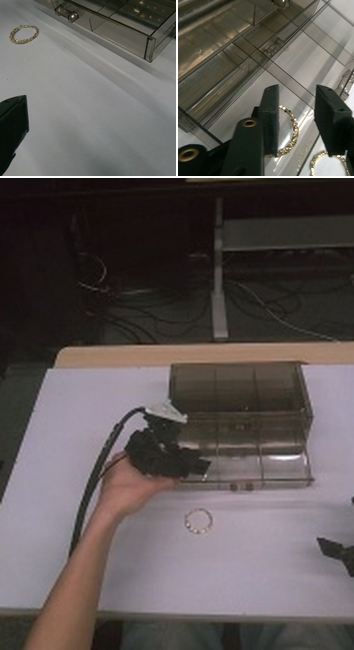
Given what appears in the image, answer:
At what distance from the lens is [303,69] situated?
7.92 inches

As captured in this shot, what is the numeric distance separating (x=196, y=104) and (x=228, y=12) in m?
0.102

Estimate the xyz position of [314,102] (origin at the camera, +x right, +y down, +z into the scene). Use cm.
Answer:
(5.7, 1.7, 18.3)

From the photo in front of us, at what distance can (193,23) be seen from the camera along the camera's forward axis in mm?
81

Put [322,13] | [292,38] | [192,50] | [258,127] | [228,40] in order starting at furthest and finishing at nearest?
[322,13]
[292,38]
[228,40]
[192,50]
[258,127]

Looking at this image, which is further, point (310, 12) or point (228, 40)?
point (310, 12)

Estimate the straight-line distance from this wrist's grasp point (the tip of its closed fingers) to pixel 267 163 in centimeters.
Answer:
7.6

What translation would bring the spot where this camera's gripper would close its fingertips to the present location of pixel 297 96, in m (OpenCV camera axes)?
(0.015, 0.002, 0.072)

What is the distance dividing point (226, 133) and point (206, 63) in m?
0.083

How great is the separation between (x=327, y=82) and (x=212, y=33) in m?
0.152

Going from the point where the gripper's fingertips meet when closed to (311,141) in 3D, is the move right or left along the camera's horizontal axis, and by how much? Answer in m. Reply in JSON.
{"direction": "right", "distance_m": 0.026}

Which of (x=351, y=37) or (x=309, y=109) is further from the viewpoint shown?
(x=351, y=37)

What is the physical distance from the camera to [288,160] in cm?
15.2

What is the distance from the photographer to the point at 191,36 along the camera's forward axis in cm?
8.6

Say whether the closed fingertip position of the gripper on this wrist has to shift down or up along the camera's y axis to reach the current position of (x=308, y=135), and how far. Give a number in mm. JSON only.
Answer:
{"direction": "down", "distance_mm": 43}

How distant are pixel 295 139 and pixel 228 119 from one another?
0.070 meters

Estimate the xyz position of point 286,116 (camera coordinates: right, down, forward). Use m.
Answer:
(0.022, 0.031, 0.171)

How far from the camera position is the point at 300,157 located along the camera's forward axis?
0.506 ft

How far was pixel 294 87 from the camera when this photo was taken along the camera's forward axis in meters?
0.188

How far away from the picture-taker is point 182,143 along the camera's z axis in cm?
14.9

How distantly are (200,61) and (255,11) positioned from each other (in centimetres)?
5.3

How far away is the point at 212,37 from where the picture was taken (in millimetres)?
99

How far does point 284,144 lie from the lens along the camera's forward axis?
0.519ft

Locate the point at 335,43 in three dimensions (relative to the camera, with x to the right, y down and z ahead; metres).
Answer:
(0.105, -0.069, 0.231)

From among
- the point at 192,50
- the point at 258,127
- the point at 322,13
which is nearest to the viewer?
the point at 258,127
